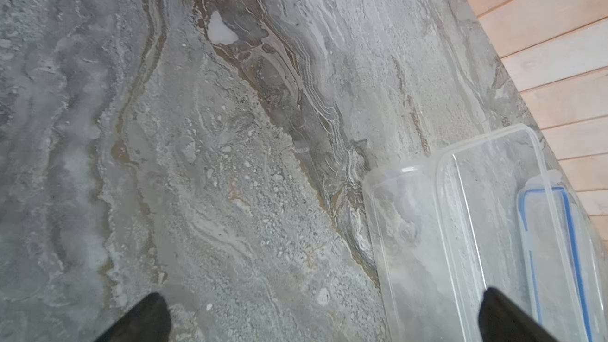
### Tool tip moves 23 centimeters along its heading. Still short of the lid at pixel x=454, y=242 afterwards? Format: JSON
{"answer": false}

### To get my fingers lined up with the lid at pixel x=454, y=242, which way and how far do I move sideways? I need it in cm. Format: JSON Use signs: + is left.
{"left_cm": -12.6}

